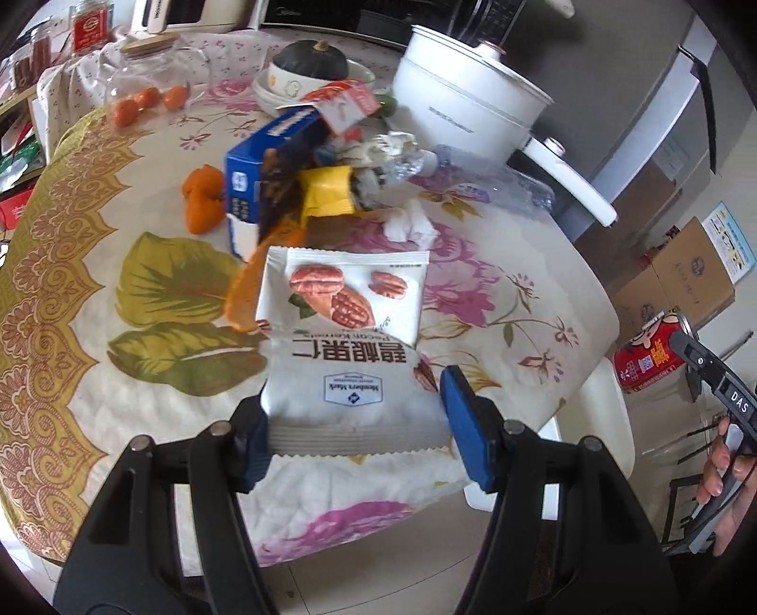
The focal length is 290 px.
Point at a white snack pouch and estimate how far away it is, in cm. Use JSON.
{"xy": [319, 291], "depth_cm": 12.4}
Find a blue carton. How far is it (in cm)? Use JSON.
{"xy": [264, 165], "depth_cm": 14.0}
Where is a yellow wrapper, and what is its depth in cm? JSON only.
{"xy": [327, 184], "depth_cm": 17.0}
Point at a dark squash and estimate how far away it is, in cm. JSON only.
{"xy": [308, 58], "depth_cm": 26.3}
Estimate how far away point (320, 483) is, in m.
0.139
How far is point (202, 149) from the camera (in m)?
0.257
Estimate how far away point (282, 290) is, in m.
0.124
